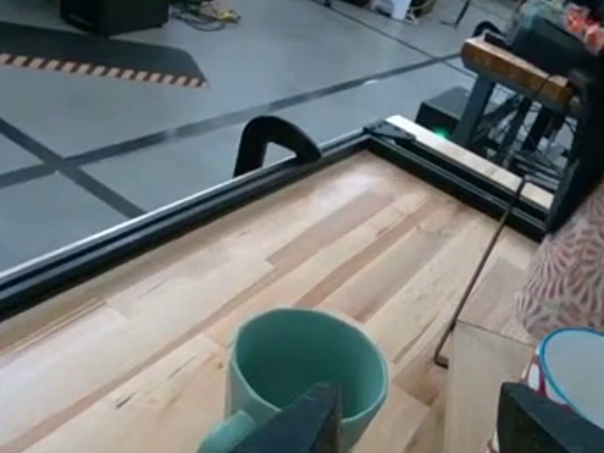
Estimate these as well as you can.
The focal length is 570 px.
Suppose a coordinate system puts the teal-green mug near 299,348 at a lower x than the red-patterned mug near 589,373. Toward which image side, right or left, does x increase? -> right
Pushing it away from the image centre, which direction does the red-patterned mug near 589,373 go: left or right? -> right
